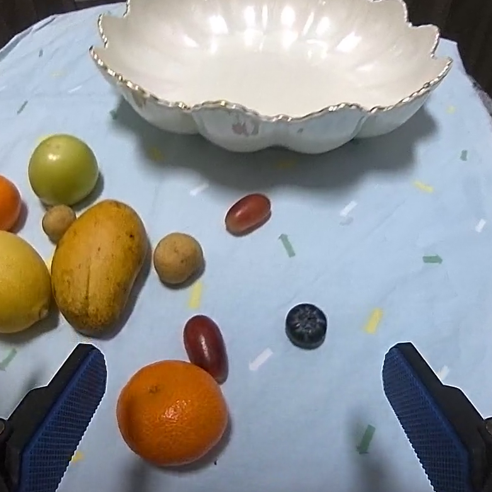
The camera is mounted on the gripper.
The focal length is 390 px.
**Question:** how wide would u say the blueberry is
**Answer:** about 2.0 cm

**Question:** Let me know the depth of the blueberry.
**Answer:** about 18.6 cm

**Question:** Report the depth value at the bowl at pixel column 246, row 59.
**Answer:** about 34.1 cm

**Question:** Estimate the distance from the camera to the green round fruit.
**Answer:** about 21.9 cm

